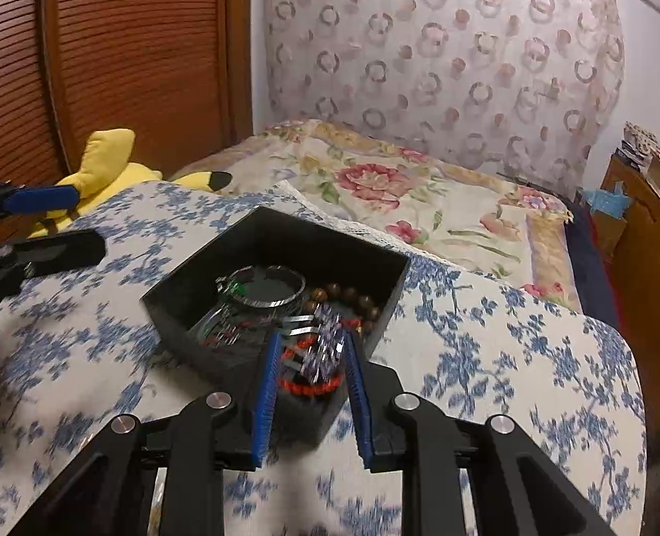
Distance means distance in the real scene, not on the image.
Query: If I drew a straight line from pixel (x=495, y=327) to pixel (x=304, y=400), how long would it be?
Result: 17.4 cm
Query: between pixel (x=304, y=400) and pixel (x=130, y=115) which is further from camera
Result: pixel (x=130, y=115)
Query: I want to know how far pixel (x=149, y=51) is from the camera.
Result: 69.4 cm
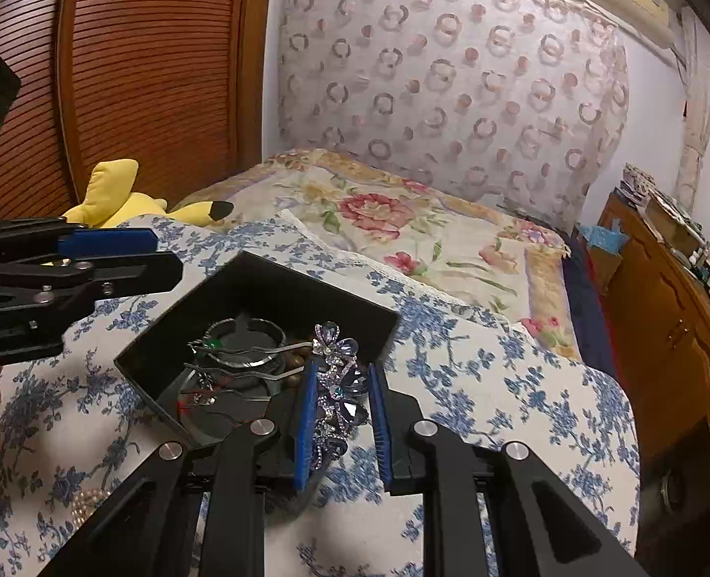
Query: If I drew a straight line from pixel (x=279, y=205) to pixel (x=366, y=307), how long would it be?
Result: 82.7 cm
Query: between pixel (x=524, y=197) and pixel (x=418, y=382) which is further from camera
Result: pixel (x=524, y=197)
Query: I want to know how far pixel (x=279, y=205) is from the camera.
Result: 92.9 cm
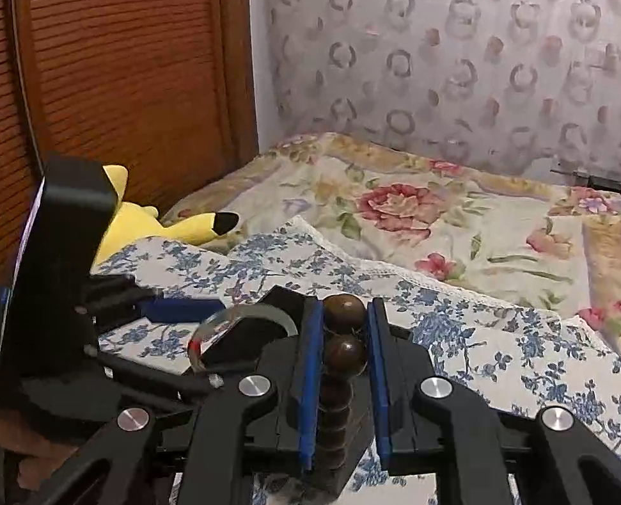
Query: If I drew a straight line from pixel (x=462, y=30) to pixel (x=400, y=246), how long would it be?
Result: 134.7 cm
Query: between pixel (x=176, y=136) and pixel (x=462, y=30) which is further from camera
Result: pixel (x=462, y=30)
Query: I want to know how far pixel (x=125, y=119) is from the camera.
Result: 95.0 cm
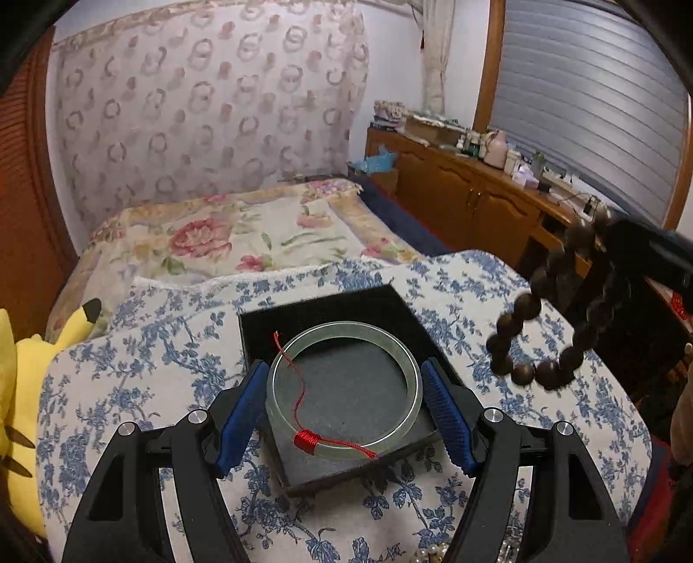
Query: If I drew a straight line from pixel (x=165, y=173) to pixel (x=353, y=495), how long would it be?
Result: 201.5 cm
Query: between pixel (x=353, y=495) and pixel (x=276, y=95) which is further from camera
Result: pixel (x=276, y=95)
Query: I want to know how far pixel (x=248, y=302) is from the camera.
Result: 27.2 cm
